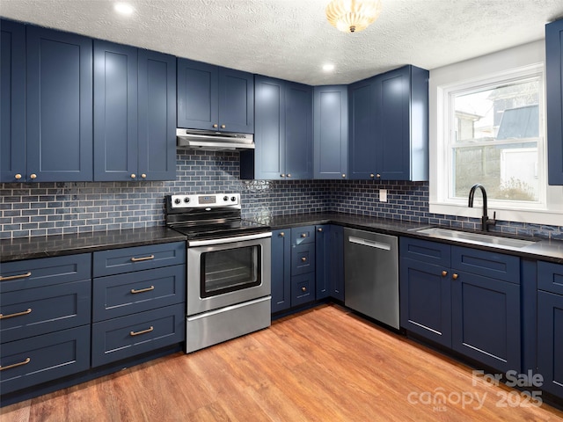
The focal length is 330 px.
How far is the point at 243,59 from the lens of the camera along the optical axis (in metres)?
2.92

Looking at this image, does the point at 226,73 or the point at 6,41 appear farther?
the point at 226,73

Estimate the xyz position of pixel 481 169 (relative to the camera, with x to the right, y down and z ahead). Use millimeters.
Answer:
(1798, -375, 3010)

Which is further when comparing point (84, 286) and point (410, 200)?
point (410, 200)

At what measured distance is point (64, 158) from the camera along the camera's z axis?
7.88ft

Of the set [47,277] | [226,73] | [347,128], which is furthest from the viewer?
[347,128]

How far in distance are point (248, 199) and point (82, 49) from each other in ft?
6.41

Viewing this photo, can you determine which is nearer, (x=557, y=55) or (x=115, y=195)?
(x=557, y=55)

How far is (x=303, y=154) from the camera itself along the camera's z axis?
3693mm

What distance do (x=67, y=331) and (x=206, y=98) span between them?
211 centimetres

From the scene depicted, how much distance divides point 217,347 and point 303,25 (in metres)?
2.53

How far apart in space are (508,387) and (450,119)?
227 cm

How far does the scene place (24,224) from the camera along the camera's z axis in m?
2.50

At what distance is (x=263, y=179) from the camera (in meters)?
3.56

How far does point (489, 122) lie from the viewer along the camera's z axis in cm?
294

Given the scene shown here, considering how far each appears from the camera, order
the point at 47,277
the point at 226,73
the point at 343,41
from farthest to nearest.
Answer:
the point at 226,73 > the point at 343,41 > the point at 47,277

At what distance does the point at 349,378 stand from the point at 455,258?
45.8 inches

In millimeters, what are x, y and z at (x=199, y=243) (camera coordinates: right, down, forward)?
(-649, 254, 2645)

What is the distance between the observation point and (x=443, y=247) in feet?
8.41

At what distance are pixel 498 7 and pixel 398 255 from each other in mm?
1868

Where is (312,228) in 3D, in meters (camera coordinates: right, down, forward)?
(0.32, 0.18, 3.48)

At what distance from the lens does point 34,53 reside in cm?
227

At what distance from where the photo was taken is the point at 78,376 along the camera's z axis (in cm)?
228
